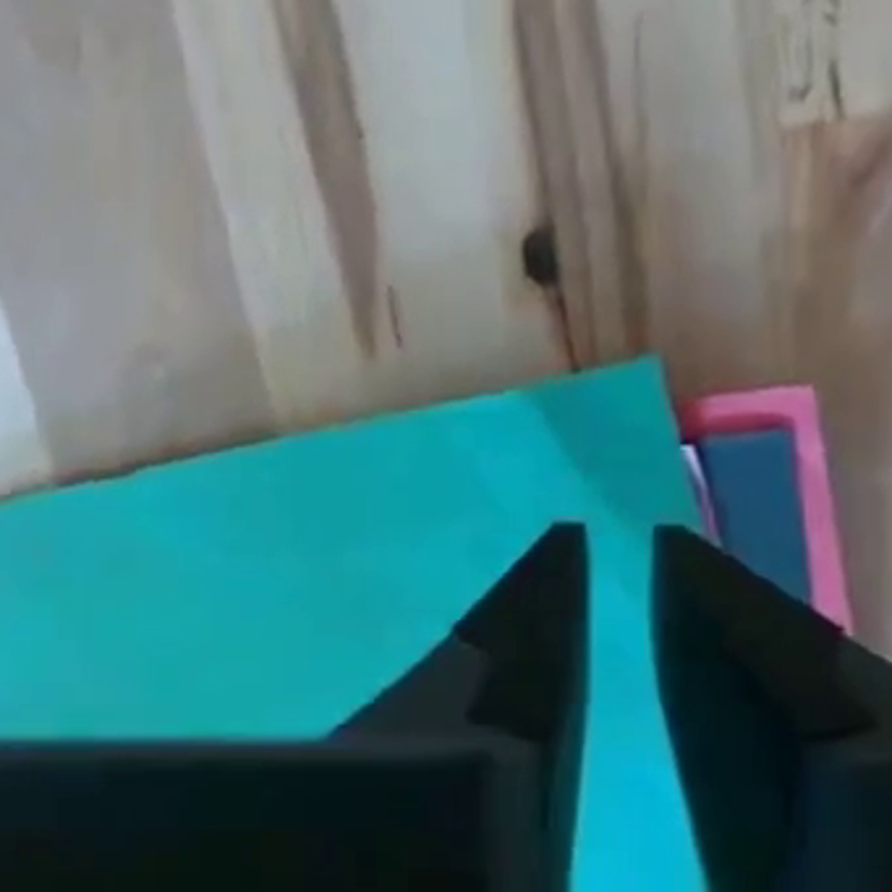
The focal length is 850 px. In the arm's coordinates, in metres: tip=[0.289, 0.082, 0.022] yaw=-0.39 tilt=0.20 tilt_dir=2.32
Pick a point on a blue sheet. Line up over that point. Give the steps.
Blue sheet: at (757, 506)
Where the gripper would land: (649, 492)
Offset right in the picture ≈ 0.017 m
Offset up in the picture ≈ -0.001 m
Picture right, in the arm's axes = (cos(yaw), sin(yaw)) = (cos(-0.39), sin(-0.39)) = (0.925, -0.380)
Picture up, in the arm's axes = (-sin(yaw), cos(yaw)) = (0.380, 0.925)
Move = offset right × picture right + offset up × picture up = 0.017 × (0.925, -0.380) + (-0.001) × (0.380, 0.925) = (0.015, -0.007) m
Goal = tip + move = (0.289, 0.082) + (0.015, -0.007) = (0.304, 0.075) m
Length of the move = √(0.015² + (-0.007)²) = 0.017 m
Lined up before moving (within 0.02 m)? 0.017 < 0.02, so yes
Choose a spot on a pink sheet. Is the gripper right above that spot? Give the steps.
Pink sheet: at (817, 495)
Where the gripper would land: (649, 492)
Offset right in the picture ≈ 0.026 m
Offset up in the picture ≈ 0.001 m
Picture right, in the arm's axes = (cos(yaw), sin(yaw)) = (cos(-0.39), sin(-0.39)) = (0.925, -0.380)
Picture up, in the arm's axes = (-sin(yaw), cos(yaw)) = (0.380, 0.925)
Move = offset right × picture right + offset up × picture up = 0.026 × (0.925, -0.380) + 0.001 × (0.380, 0.925) = (0.024, -0.009) m
Goal = tip + move = (0.289, 0.082) + (0.024, -0.009) = (0.313, 0.073) m
Length of the move = √(0.024² + (-0.009)²) = 0.026 m
Lined up (within 0.02 m)? 0.026 ≥ 0.02, so no
